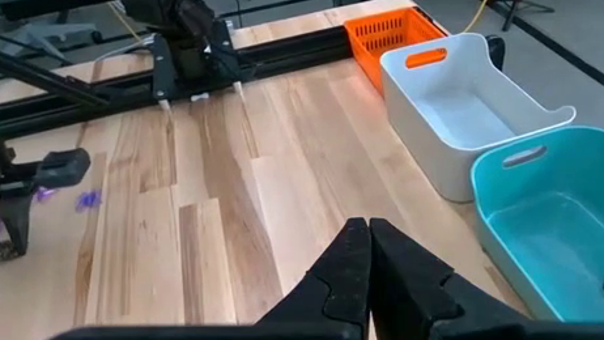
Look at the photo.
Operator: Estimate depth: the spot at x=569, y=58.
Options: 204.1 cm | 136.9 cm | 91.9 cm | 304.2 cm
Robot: 204.1 cm
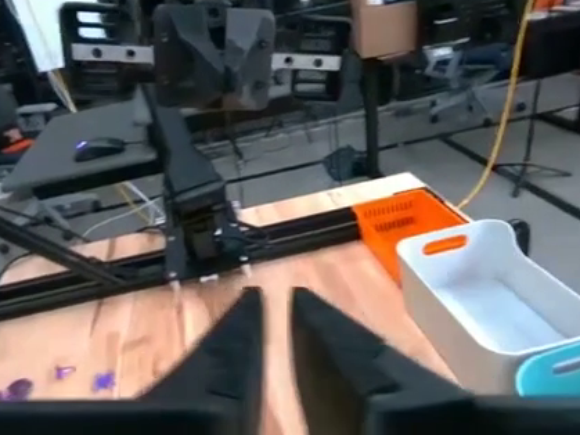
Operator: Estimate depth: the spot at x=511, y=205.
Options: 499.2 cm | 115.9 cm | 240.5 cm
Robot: 240.5 cm
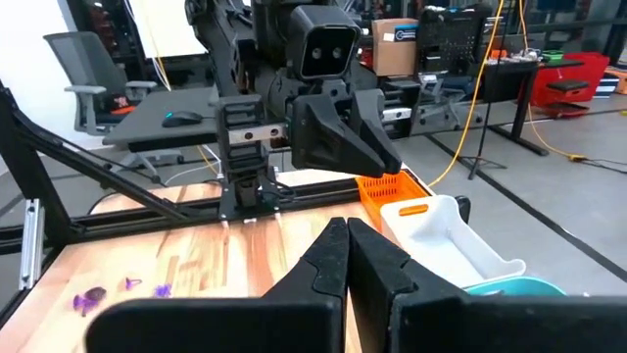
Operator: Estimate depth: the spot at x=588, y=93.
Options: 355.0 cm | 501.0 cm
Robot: 355.0 cm
